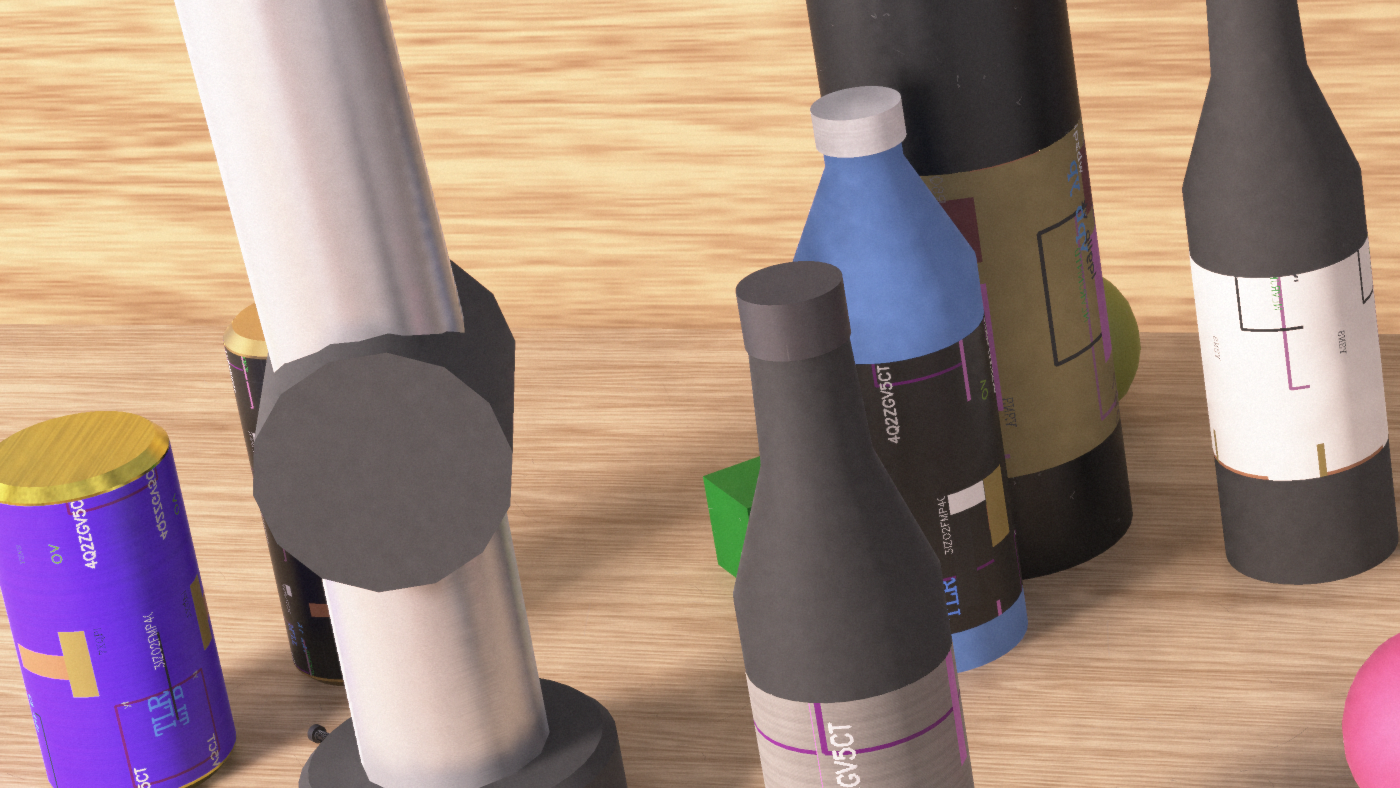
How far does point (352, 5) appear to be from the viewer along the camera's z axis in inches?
50.85

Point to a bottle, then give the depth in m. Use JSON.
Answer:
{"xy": [836, 567], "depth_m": 1.220}

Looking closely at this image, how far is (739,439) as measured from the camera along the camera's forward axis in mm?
1682

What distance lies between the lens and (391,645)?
136.7 cm

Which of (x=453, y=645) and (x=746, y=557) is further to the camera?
(x=453, y=645)

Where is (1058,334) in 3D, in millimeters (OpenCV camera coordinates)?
(123, -20, 1507)

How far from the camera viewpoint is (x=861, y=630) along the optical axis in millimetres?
1222

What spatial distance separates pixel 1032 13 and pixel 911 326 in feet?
0.389

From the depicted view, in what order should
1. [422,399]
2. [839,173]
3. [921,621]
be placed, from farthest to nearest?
[839,173]
[422,399]
[921,621]

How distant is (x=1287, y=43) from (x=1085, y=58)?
462 millimetres

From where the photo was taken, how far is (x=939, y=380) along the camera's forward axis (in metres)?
1.441

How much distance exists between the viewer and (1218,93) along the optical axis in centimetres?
145.0

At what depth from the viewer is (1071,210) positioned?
1500 mm

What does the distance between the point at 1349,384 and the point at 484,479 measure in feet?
1.051

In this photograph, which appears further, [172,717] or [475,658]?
[172,717]

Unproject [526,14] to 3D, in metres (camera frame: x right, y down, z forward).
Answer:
(-0.079, -0.172, 1.990)

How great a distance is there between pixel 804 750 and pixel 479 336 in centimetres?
19.2

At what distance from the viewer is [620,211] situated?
2.017 metres
